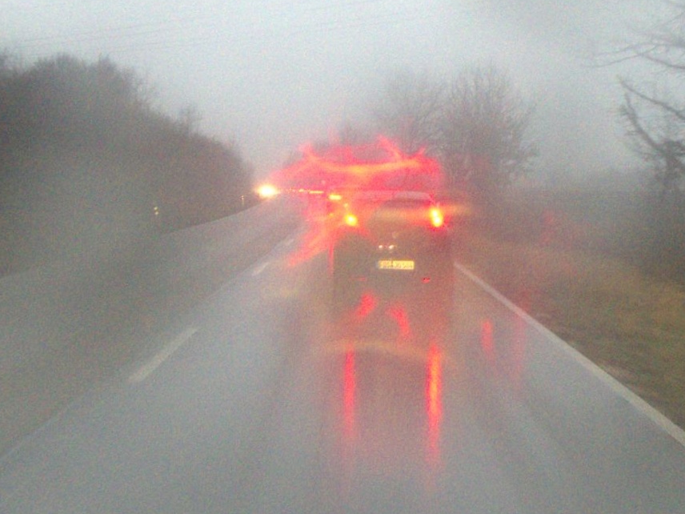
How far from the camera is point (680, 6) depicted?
113 feet

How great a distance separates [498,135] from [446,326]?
50.2 meters

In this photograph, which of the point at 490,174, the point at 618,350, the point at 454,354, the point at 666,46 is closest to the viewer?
the point at 618,350

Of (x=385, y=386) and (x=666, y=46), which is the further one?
(x=666, y=46)

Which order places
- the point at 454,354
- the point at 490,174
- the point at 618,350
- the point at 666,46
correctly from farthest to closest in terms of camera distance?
the point at 490,174, the point at 666,46, the point at 454,354, the point at 618,350

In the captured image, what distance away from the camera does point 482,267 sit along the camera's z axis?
54.1 ft

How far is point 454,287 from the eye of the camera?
1665cm

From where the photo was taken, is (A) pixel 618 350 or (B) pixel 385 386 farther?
(B) pixel 385 386

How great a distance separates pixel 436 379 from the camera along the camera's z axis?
1663 centimetres

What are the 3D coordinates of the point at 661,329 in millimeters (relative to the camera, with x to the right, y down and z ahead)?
(3752, 807, 15125)

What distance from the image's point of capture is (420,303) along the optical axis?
1662cm

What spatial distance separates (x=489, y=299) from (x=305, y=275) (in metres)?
2.41

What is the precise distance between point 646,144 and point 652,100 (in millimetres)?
1467

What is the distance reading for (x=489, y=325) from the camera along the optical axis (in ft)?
54.3

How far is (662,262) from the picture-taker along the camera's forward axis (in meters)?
28.0

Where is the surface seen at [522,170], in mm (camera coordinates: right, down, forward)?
(9297, -4243, 66052)

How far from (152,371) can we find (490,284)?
6898 millimetres

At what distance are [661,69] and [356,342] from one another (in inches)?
874

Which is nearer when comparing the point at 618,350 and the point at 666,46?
the point at 618,350

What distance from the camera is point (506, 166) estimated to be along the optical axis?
66.0 metres

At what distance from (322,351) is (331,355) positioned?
14 centimetres

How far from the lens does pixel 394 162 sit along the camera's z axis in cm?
1657

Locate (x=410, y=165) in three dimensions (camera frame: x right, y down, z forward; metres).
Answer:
(0.90, -1.14, 16.75)
